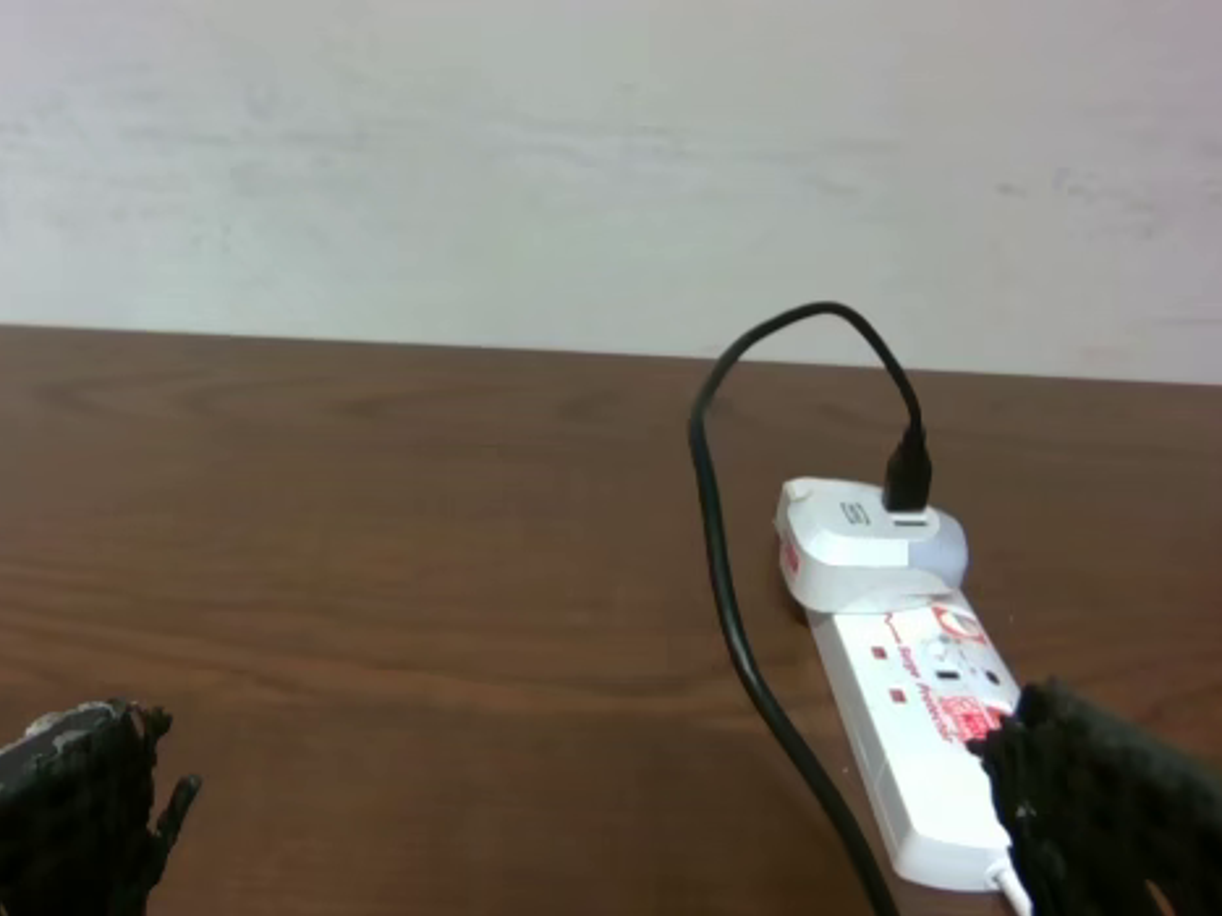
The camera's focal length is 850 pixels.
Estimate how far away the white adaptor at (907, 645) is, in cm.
30.5
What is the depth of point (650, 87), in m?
0.535
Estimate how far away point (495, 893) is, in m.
0.259
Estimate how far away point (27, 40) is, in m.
0.529
